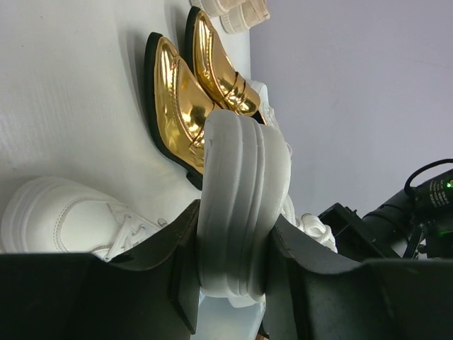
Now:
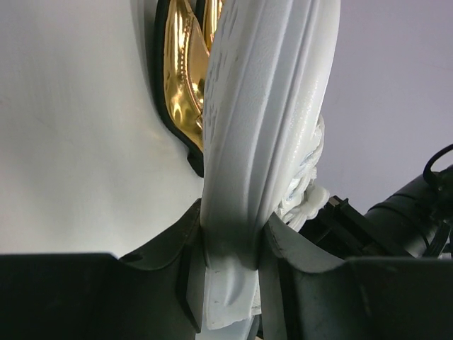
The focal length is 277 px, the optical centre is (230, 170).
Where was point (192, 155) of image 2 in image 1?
[190, 174]
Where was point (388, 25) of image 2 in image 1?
[386, 25]
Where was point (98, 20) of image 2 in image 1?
[92, 77]
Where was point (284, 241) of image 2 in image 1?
on the gripper
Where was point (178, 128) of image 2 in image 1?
[173, 154]
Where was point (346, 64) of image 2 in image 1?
[345, 66]
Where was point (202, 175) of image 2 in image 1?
[201, 188]
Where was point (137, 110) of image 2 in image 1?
[134, 145]
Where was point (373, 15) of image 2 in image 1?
[370, 17]
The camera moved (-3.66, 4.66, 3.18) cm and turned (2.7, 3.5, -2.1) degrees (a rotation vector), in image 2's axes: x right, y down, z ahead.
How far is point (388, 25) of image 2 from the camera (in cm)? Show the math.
In image 1: (386, 25)
Lens distortion: small
Without the rotation = (386, 25) rotated by (-2.7, -3.5, 2.1) degrees = (366, 51)
Shift in y = 51 − 25 = 26 px
Pixels from centre = 51 − 170 = -119 px
Depth = (focal length × move down − pixels from centre × move ahead) ÷ shift = (277 × 4.66 − (-119) × 3.18) ÷ 26 = (1290.82 − (-378.42)) ÷ 26 = 1669.24 ÷ 26 = 64.2 cm
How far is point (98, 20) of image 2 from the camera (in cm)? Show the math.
In image 1: (92, 77)
Lens distortion: small
Without the rotation = (92, 77) rotated by (-2.7, -3.5, 2.1) degrees = (76, 83)
Shift in y = 83 − 20 = 63 px
Pixels from centre = 83 − 170 = -87 px
Depth = (focal length × move down − pixels from centre × move ahead) ÷ shift = (277 × 4.66 − (-87) × 3.18) ÷ 63 = (1290.82 − (-276.66)) ÷ 63 = 1567.48 ÷ 63 = 24.9 cm
